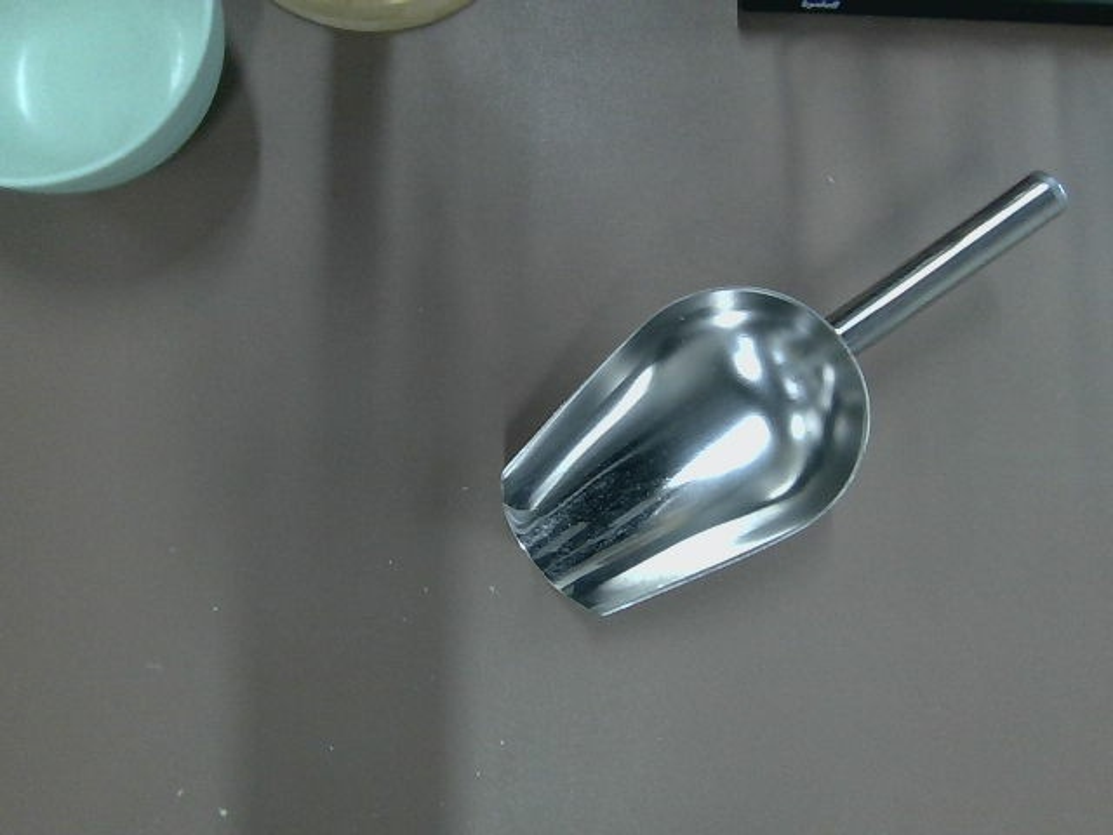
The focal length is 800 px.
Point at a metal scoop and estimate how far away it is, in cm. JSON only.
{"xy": [713, 439], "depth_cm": 31.7}
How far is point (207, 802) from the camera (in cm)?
32.9
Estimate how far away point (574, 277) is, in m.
0.341
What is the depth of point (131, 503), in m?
0.335
